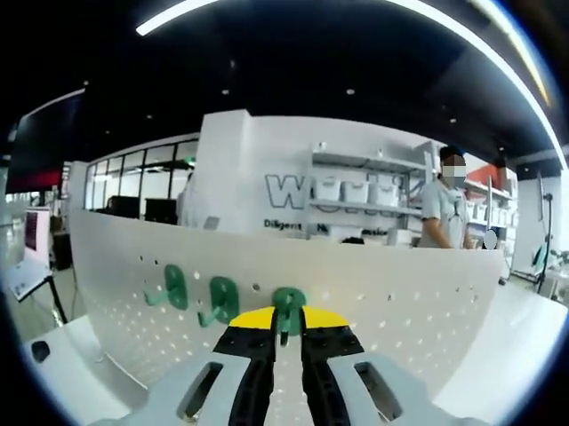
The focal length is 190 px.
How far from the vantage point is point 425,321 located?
4.56 inches

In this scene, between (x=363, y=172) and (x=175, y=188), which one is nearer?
(x=363, y=172)

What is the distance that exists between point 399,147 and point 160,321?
122.39 inches

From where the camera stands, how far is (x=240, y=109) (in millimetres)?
2413

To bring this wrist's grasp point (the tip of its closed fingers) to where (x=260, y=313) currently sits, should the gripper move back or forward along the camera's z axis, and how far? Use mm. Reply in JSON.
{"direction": "back", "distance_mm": 32}

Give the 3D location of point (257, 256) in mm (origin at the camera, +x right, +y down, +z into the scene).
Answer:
(-21, 26, 130)

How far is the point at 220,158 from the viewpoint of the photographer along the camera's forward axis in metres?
2.437

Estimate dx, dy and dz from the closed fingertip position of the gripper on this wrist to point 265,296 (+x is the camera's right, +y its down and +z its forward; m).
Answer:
(-0.028, 0.002, 0.003)

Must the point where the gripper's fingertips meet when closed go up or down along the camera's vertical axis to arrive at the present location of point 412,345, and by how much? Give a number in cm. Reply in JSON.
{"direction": "down", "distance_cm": 6.4}

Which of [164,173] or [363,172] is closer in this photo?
[363,172]

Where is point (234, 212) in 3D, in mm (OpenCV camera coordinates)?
(-720, -97, 2473)

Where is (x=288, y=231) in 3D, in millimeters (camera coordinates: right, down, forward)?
(11, 160, 2620)

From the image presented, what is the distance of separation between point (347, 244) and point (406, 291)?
66 millimetres

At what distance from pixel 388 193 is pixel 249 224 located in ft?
6.236

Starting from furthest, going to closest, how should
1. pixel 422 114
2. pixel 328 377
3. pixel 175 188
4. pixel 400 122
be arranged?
pixel 175 188 > pixel 400 122 > pixel 422 114 > pixel 328 377

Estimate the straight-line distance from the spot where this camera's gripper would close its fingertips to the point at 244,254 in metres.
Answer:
0.053

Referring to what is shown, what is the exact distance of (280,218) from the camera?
8.633 ft

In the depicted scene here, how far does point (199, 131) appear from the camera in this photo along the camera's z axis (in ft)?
10.133

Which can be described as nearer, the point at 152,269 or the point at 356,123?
the point at 152,269

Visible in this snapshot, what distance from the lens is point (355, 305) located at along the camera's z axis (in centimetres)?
12.3

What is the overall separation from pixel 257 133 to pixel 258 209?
1158 millimetres

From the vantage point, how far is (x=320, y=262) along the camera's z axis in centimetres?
12.5

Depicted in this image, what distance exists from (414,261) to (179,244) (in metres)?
0.188

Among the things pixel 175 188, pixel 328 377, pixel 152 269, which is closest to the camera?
pixel 328 377

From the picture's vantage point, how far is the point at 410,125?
221.3 centimetres

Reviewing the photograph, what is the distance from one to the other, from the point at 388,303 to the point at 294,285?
2.94 inches

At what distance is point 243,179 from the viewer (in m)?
2.557
